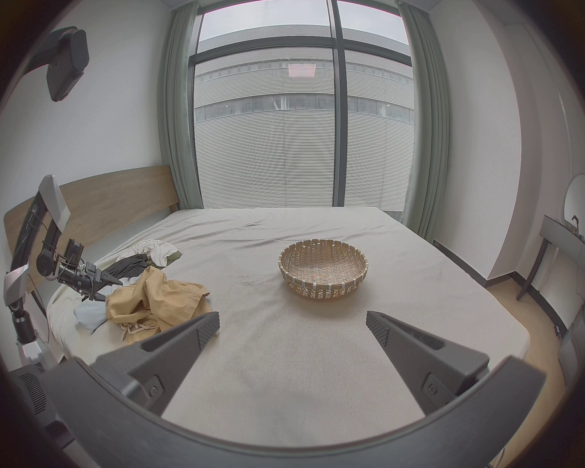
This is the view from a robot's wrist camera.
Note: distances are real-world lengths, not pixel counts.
The spot at pixel (x=377, y=138) lies at a distance from the spot at pixel (x=326, y=111) of about 514 mm.
When the spot at pixel (x=326, y=232) and the spot at pixel (x=326, y=111) are compared by camera distance, the farther is the spot at pixel (x=326, y=111).
The spot at pixel (x=196, y=302) sits 342 mm from the camera.
Straight-line distance, the spot at pixel (x=196, y=302) to the spot at pixel (x=326, y=232): 685 mm.
The camera depth at the spot at pixel (x=366, y=289) is 439 mm.
distance from the spot at pixel (x=419, y=187) to the spot at pixel (x=366, y=289) is roughly 1321 mm
The camera's distance to the spot at pixel (x=419, y=187) comes out to 1167 mm.
Relative to the camera, the spot at pixel (x=377, y=138) sits at a depth of 1156 mm.
